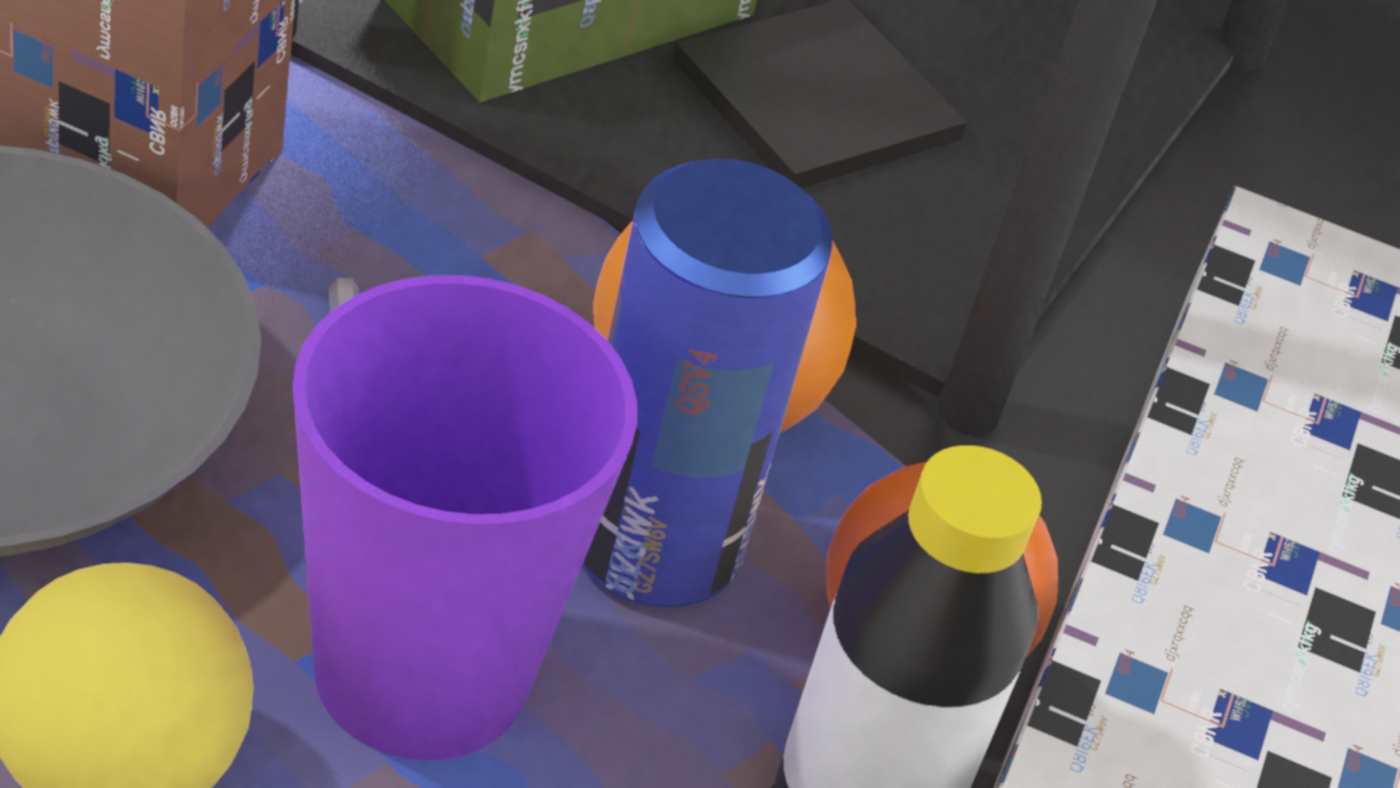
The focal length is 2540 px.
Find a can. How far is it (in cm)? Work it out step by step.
Location: (705, 371)
Edges: (624, 365), (787, 406)
Apparent size = √((787 − 624)² + (406 − 365)²) = 168 px
True size ≈ 4.7 cm
Depth = focal length × true size / apparent size = 2540 × 4.7 / 168 = 71.1 cm
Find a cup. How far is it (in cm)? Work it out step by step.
Location: (457, 439)
Edges: (455, 275), (490, 743)
Apparent size = √((490 − 455)² + (743 − 275)²) = 469 px
True size ≈ 13.1 cm
Depth = focal length × true size / apparent size = 2540 × 13.1 / 469 = 70.9 cm
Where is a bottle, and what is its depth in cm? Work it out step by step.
Location: (923, 635)
Edges: (833, 602), (1021, 664)
Apparent size = √((1021 − 833)² + (664 − 602)²) = 198 px
True size ≈ 5.0 cm
Depth = focal length × true size / apparent size = 2540 × 5.0 / 198 = 64.1 cm
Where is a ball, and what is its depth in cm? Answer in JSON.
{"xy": [122, 683], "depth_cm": 61.9}
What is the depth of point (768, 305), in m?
0.658
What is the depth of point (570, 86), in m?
0.899
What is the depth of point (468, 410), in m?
0.690
